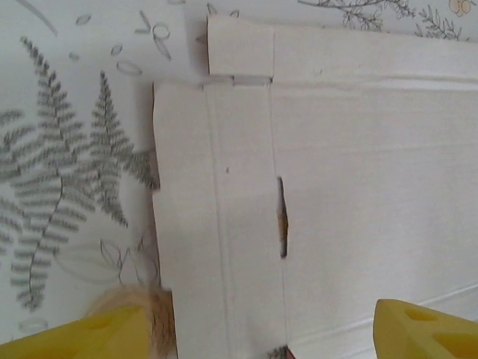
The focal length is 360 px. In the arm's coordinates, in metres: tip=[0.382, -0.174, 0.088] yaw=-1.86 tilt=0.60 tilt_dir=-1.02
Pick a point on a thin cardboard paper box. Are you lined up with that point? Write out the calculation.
Thin cardboard paper box: pixel (392, 137)
Going straight down, the gripper lands at: (190, 263)
Gap right in the picture ≈ 0.118 m
Gap up in the picture ≈ 0.060 m
Picture right, in the arm's axes = (cos(yaw), sin(yaw)) = (cos(-1.86), sin(-1.86)) = (-0.285, -0.958)
Picture up, in the arm's axes = (-sin(yaw), cos(yaw)) = (0.958, -0.285)
Move = gap right × picture right + gap up × picture up = 0.118 × (-0.285, -0.958) + 0.060 × (0.958, -0.285) = (0.024, -0.130) m
New position = tip + move = (0.382, -0.174) + (0.024, -0.130) = (0.406, -0.304) m
Distance to move = √(0.024² + (-0.130)²) = 0.132 m
Lined up (within 0.02 m)? 0.132 ≥ 0.02, so no
